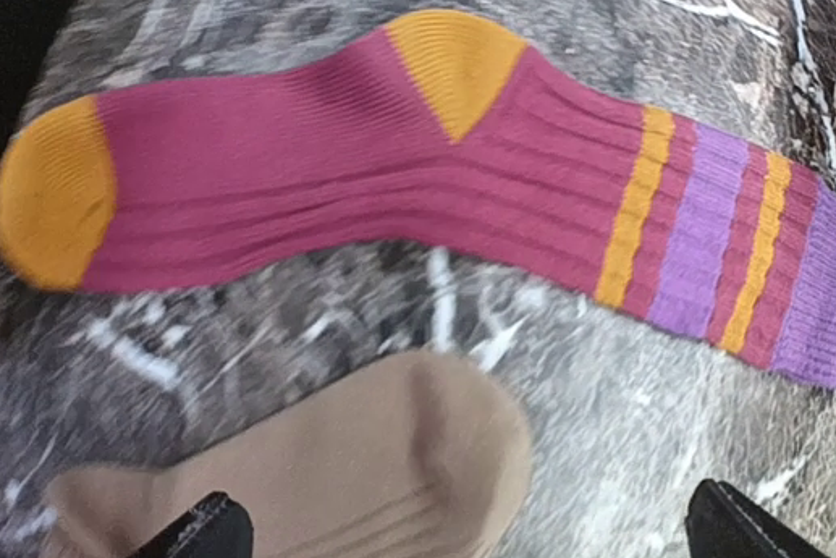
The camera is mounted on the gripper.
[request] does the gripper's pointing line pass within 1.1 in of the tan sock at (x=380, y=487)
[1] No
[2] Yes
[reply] 1
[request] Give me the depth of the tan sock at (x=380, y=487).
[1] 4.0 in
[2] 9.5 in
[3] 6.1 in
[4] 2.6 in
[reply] 3
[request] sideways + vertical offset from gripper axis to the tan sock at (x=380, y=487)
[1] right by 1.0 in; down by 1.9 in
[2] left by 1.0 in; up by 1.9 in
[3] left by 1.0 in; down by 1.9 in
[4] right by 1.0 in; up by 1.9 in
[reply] 3
